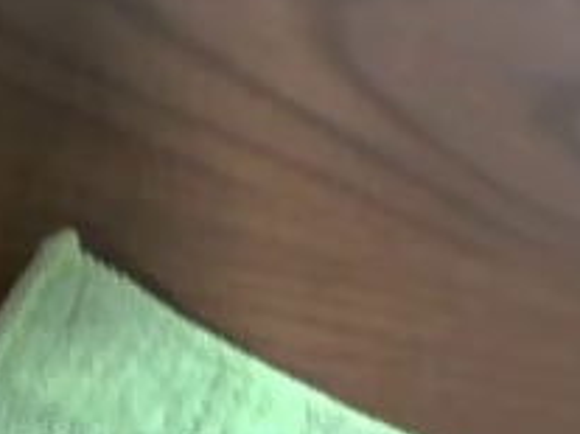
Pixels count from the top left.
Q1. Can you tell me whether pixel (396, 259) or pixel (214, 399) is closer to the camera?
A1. pixel (214, 399)

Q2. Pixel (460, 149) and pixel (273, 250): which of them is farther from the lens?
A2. pixel (460, 149)

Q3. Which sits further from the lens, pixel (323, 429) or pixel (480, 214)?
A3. pixel (480, 214)

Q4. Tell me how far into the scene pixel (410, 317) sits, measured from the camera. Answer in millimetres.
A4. 258mm

